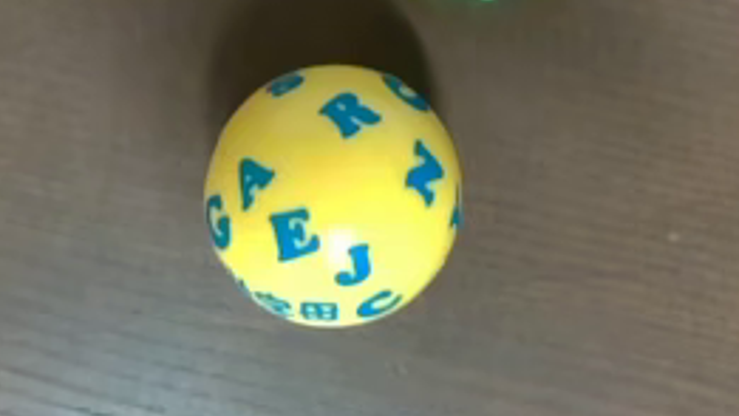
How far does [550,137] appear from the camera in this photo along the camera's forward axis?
0.922 feet

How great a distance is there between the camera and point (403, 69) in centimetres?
27.6

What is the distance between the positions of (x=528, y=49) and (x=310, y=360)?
112mm

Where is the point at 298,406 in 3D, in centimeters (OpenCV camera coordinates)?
(-2.2, 5.9, 27.0)

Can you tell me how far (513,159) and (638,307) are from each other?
0.06 metres

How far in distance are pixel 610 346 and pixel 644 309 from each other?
1.5 centimetres

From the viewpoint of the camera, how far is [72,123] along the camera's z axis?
0.868 feet

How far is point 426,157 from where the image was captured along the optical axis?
21.8 cm

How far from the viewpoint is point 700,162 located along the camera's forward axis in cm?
28.6

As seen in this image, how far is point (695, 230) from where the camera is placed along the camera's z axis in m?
0.29

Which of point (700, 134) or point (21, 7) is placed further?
point (700, 134)

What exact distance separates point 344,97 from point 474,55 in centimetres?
7.5

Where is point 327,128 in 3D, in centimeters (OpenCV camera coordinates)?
(-1.0, -1.8, 21.2)

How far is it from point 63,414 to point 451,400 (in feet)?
0.38

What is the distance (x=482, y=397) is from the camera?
0.28 meters

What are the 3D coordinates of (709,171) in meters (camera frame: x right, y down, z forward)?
(0.100, -0.010, 0.287)

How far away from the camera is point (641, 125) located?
28.4 cm

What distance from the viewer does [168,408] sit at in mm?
266

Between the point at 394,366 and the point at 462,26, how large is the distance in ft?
0.34
